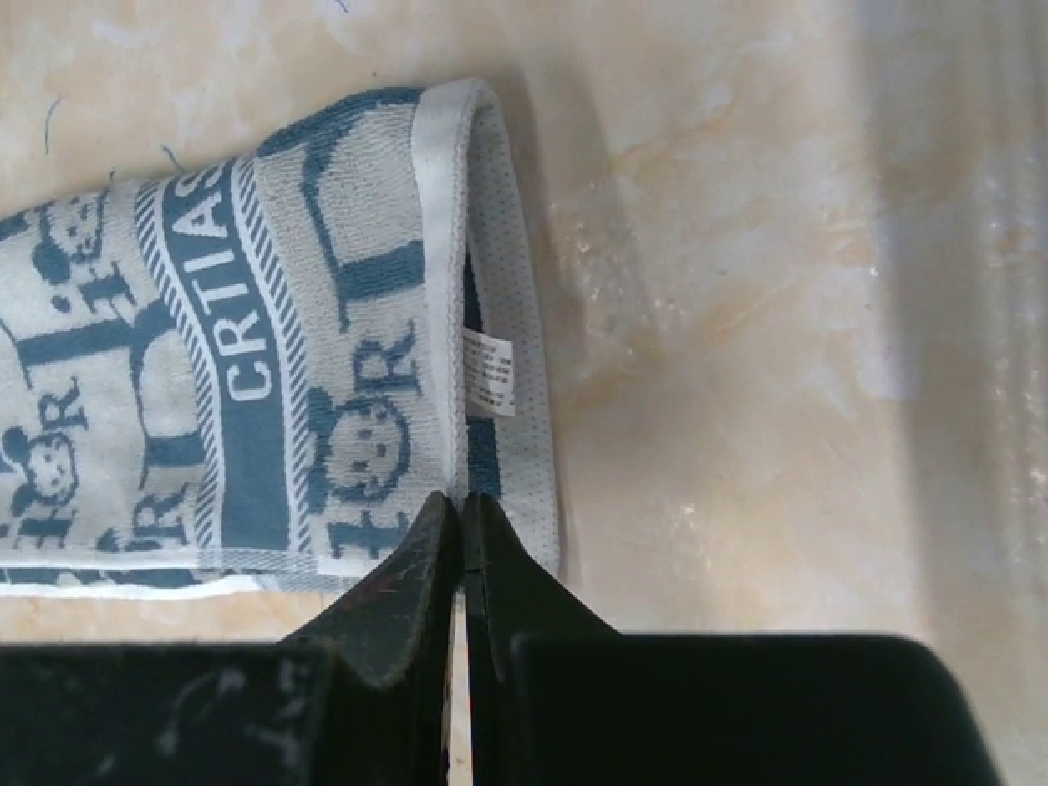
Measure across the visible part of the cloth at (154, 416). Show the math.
Physical size ≈ 12.9 cm
Edge pixels: (129, 182), (173, 593)
Size in pixels = √((173 − 129)² + (593 − 182)²) = 413 px
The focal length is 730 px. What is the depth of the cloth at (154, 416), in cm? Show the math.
Distance = focal length × physical size ÷ size in pixels = 730 × 12.9 ÷ 413 = 22.8 cm
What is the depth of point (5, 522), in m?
0.26
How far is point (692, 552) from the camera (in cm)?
17.6
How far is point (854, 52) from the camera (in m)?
0.14
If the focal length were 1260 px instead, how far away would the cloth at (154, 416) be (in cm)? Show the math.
Distance = focal length × physical size ÷ size in pixels = 1260 × 12.9 ÷ 413 = 39.4 cm
